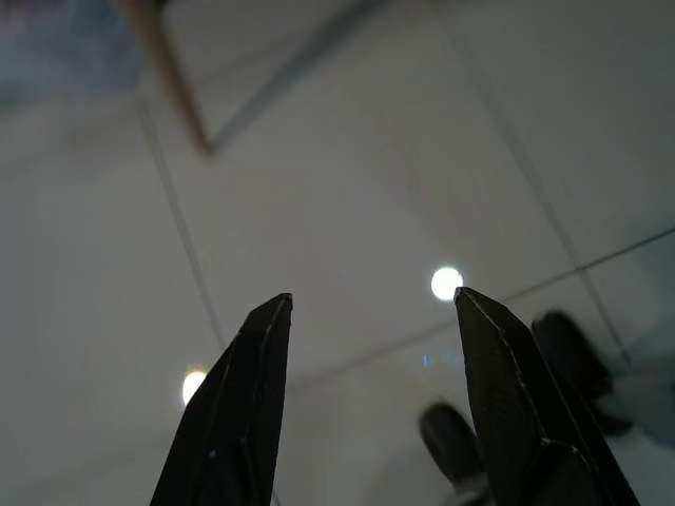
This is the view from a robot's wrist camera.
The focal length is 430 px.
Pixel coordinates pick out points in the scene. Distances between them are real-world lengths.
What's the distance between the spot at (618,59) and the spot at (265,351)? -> about 1.010 m
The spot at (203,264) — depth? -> about 0.701 m
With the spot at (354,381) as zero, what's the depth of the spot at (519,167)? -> about 0.123 m
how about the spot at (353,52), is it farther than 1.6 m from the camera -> no
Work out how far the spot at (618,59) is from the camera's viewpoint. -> about 0.833 m
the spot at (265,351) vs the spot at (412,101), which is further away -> the spot at (412,101)
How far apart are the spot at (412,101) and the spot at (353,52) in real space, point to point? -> about 0.159 m
